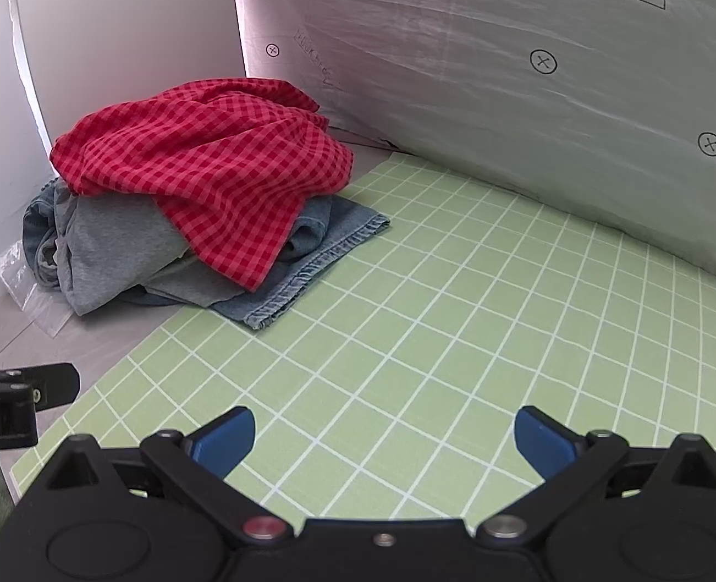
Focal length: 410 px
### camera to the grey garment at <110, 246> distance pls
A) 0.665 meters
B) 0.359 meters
B

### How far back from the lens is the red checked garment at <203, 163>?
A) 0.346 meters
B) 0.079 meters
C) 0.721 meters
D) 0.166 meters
A

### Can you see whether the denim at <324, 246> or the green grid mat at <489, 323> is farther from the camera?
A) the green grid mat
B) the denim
B

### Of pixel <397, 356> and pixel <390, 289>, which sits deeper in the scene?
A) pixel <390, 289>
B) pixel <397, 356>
A

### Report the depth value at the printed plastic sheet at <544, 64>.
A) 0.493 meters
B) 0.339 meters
B

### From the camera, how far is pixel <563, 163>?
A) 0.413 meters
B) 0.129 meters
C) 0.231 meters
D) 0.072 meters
A

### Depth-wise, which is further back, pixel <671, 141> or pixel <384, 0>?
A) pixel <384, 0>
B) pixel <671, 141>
A

